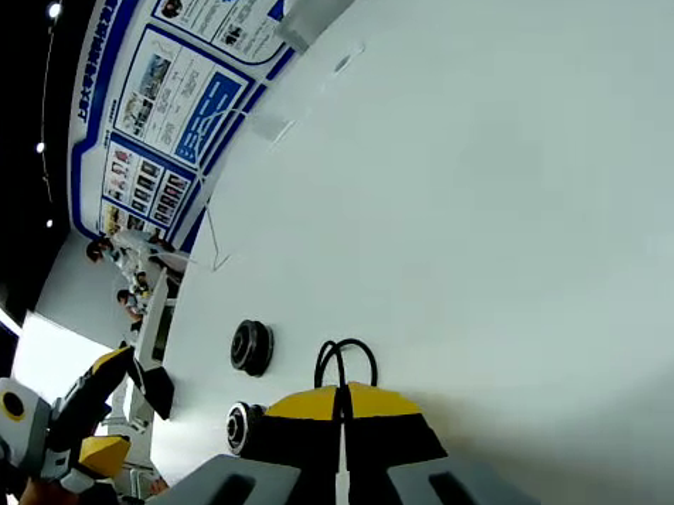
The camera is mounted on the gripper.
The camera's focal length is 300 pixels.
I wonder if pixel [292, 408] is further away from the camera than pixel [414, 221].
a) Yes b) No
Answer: b
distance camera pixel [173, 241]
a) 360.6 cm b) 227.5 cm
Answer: a
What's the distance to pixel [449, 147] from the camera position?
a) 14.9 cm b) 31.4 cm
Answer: a
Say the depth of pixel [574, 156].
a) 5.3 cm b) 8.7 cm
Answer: b
